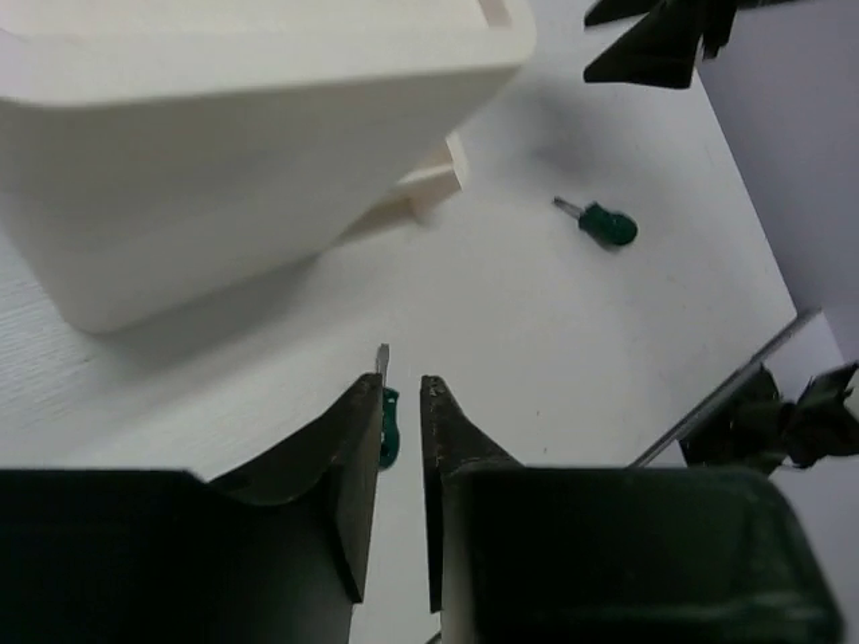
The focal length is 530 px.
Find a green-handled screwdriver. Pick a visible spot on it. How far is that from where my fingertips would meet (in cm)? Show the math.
Where the fingertips would meet: at (400, 386), depth ≈ 14.9 cm
Green-handled screwdriver: at (612, 228), depth ≈ 54.1 cm
Forward = object depth − fingertip depth = 54.1 − 14.9 = 39.2 cm
Right of the fingertips ≈ 20.4 cm
Down from the fingertips ≈ -11.8 cm
Straight-line distance = √(forward² + right² + down²) = √(39.2² + 20.4² + (-11.8)²) = 45.7 cm
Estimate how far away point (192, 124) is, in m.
0.13
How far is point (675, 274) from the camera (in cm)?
61.8
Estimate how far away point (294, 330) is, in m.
0.39
